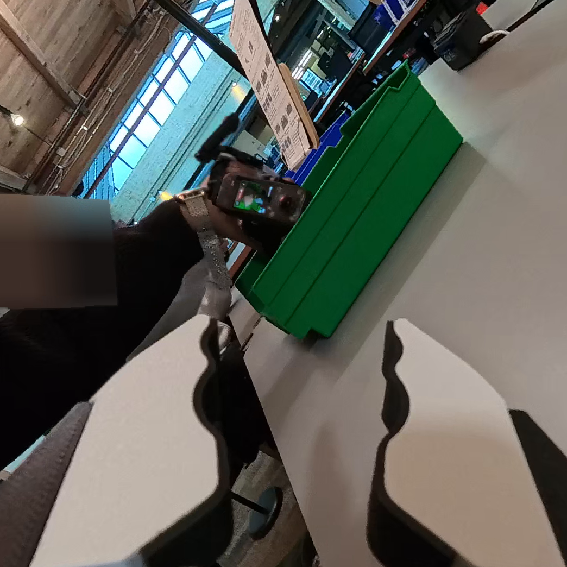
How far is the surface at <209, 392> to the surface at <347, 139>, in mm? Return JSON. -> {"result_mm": 626}
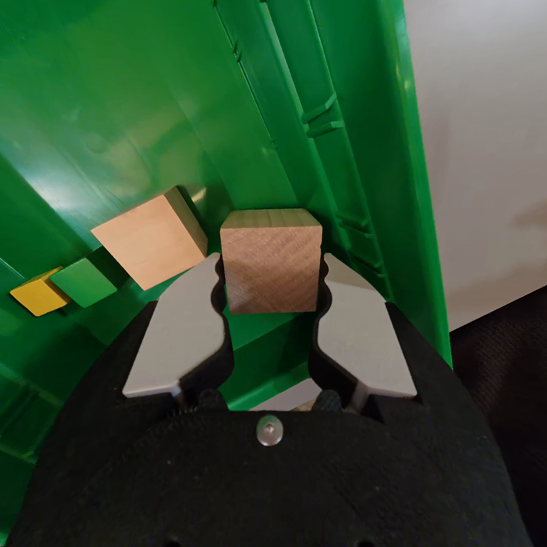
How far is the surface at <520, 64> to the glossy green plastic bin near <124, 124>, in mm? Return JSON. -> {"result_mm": 260}
